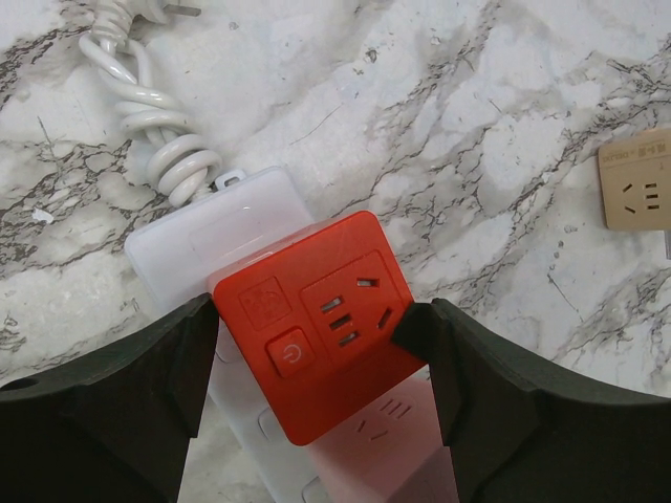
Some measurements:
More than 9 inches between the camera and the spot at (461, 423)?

No.

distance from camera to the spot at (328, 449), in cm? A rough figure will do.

Its depth is about 16 centimeters.

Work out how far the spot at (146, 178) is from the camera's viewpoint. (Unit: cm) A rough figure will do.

It's 20 centimeters away.

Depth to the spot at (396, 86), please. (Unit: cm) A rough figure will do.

The spot at (396, 86) sits about 23 centimeters away.

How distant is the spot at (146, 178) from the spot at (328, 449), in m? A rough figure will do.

About 0.15 meters apart.

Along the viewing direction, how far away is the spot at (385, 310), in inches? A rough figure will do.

Estimated at 6 inches.

